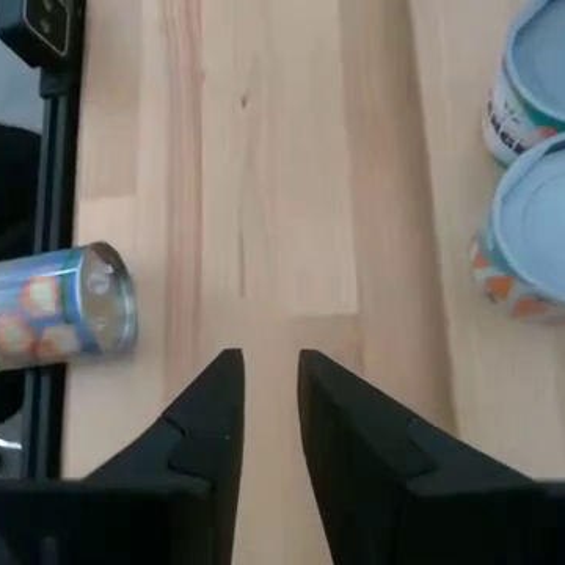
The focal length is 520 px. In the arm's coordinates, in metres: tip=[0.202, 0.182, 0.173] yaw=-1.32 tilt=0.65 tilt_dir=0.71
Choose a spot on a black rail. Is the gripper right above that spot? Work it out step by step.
Black rail: at (54, 173)
Where the gripper would land: (356, 382)
Error right in the picture ≈ -0.203 m
Error up in the picture ≈ 0.147 m
Picture right, in the arm's axes = (cos(yaw), sin(yaw)) = (cos(-1.32), sin(-1.32)) = (0.248, -0.969)
Picture up, in the arm's axes = (-sin(yaw), cos(yaw)) = (0.969, 0.248)
Move = error right × picture right + error up × picture up = -0.203 × (0.248, -0.969) + 0.147 × (0.969, 0.248) = (0.092, 0.233) m
Goal = tip + move = (0.202, 0.182) + (0.092, 0.233) = (0.294, 0.415) m
Length of the move = √(0.092² + 0.233²) = 0.251 m
Lined up (within 0.02 m)? 0.251 ≥ 0.02, so no
